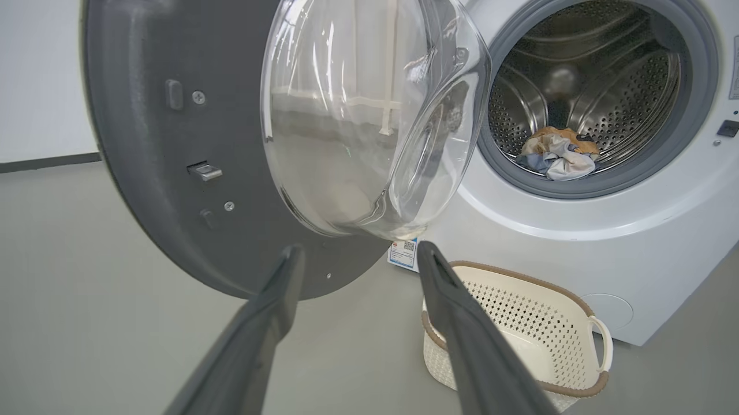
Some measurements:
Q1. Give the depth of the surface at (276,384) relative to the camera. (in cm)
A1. Roughly 49.6 centimetres.

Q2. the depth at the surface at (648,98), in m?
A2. Roughly 0.621 metres.

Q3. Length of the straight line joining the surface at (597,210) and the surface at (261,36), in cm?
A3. Roughly 57.0 centimetres.

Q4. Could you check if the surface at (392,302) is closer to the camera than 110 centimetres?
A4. Yep.

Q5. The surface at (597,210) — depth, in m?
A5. Roughly 0.479 metres.

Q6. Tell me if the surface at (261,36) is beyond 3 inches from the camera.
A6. Yep.

